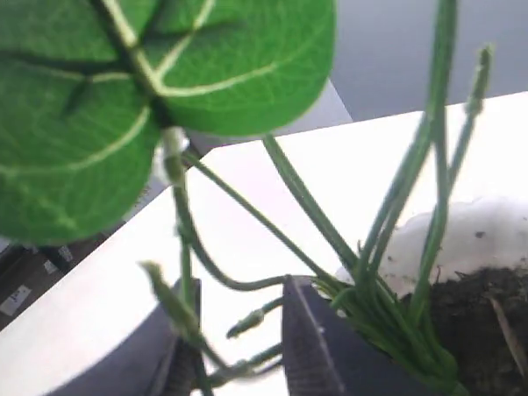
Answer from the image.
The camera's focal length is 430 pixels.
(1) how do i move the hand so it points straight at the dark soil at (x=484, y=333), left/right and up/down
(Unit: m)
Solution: 0.092 to the right, 0.037 down
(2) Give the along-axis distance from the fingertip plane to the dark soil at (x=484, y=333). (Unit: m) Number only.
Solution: 0.036
